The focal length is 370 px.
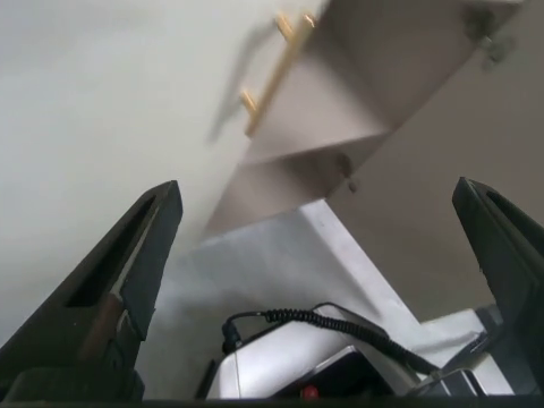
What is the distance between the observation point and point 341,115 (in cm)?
70.5

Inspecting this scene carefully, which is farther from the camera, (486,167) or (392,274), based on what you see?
(392,274)

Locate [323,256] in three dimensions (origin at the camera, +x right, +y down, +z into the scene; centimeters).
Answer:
(13.6, 13.8, 95.8)

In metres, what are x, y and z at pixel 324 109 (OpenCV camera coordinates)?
(0.099, -0.176, 0.686)

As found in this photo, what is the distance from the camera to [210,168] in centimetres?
55.7

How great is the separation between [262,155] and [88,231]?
0.906 ft

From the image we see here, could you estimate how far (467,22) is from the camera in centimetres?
58.7

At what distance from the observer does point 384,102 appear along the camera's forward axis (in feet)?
2.53

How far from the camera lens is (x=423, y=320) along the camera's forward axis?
34.97 inches

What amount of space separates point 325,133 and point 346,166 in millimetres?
271

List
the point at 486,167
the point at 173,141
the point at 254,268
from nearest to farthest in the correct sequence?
the point at 173,141 → the point at 486,167 → the point at 254,268

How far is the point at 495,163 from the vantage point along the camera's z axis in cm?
62.0

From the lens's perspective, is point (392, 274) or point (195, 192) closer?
point (195, 192)

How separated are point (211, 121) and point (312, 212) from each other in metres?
0.58

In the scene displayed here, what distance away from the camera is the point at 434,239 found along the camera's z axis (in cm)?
77.5

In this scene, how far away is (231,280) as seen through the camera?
0.84 metres

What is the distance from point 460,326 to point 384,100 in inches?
28.37

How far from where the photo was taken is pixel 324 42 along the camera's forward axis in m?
0.78

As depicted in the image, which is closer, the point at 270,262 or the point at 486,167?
the point at 486,167

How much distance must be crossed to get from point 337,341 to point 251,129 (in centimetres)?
40.9

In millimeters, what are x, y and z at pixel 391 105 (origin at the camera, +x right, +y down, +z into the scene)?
(249, -204, 757)

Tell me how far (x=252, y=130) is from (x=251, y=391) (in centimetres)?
39.0

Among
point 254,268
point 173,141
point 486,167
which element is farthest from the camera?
point 254,268
